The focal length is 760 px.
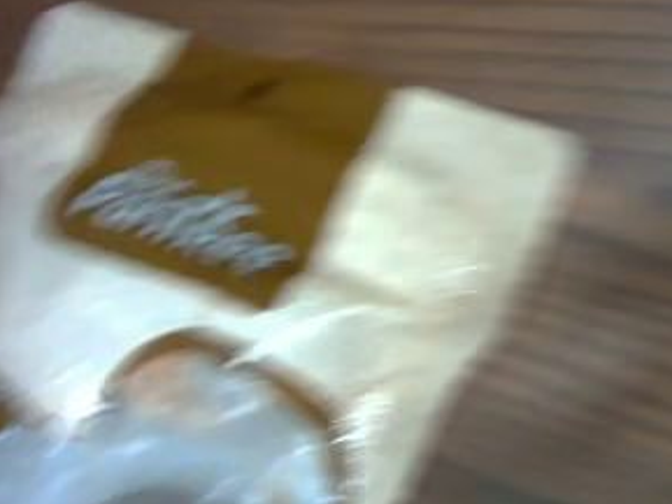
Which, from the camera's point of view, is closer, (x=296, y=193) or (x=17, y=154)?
(x=296, y=193)

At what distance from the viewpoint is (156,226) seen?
18.1 centimetres

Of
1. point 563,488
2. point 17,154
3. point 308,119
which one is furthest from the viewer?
point 17,154

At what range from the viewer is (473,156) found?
0.17 m

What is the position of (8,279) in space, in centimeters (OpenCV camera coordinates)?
(-7.9, 0.7, 20.0)

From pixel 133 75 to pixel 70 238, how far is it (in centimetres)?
5.0

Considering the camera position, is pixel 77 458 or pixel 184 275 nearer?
pixel 184 275

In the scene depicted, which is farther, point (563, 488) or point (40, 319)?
point (40, 319)

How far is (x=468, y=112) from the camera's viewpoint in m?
0.17

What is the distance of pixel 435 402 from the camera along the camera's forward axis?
169 millimetres

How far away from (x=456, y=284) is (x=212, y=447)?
68mm

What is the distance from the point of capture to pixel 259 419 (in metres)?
0.17

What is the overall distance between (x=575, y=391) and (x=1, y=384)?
0.14 m

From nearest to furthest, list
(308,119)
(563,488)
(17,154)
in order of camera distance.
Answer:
1. (563,488)
2. (308,119)
3. (17,154)

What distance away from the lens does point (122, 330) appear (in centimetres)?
18.4

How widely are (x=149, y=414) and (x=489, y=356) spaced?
8.1cm

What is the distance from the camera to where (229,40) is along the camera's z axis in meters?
0.21

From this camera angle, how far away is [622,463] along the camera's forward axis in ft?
0.51

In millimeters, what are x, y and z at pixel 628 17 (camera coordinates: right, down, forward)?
(67, -54, 165)

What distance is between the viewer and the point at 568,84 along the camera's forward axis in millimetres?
170

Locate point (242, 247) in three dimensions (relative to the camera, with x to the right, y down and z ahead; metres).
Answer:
(-0.020, -0.001, 0.173)

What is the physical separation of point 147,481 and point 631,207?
5.09 inches

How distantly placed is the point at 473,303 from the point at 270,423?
0.05m
